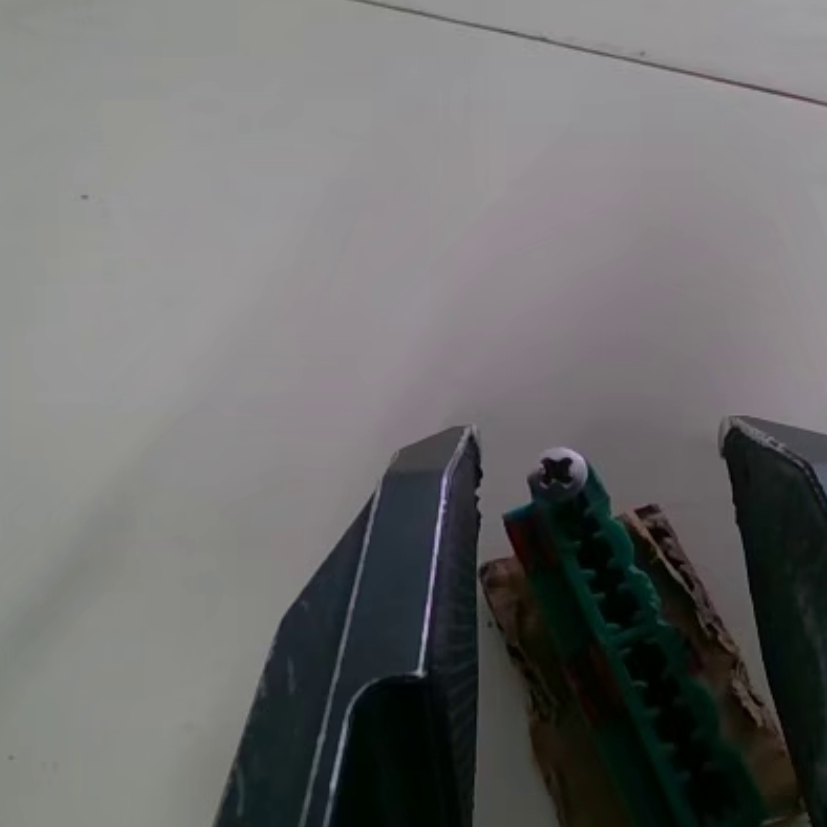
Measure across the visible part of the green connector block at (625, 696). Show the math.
Physical size ≈ 1.2 cm
Opposite edges: (587, 716), (688, 665)
Size in the image = sqrt((688 - 587)^2 + (716 - 665)^2) = 113 px
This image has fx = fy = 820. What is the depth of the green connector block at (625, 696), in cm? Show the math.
Depth = focal length * physical size / size in the image = 820 * 1.2 / 113 = 8.7 cm
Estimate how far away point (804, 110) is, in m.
0.143
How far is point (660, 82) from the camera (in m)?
0.149
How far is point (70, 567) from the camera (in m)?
0.107
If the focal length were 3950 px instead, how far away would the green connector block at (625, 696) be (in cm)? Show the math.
Depth = focal length * physical size / size in the image = 3950 * 1.2 / 113 = 41.9 cm
